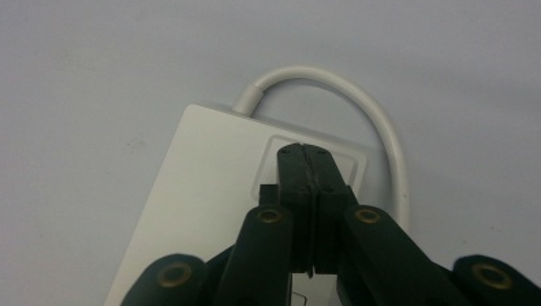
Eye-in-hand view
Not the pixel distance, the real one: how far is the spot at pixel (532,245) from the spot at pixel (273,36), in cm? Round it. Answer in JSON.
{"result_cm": 16}
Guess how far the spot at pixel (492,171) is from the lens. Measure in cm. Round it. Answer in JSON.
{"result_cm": 14}
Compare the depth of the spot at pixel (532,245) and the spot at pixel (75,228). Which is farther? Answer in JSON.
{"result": "spot at pixel (75,228)"}
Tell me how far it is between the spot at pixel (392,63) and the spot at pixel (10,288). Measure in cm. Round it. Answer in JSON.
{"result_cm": 23}
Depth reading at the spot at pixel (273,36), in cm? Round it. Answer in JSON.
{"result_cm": 17}
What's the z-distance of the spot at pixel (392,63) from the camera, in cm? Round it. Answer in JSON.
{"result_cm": 16}
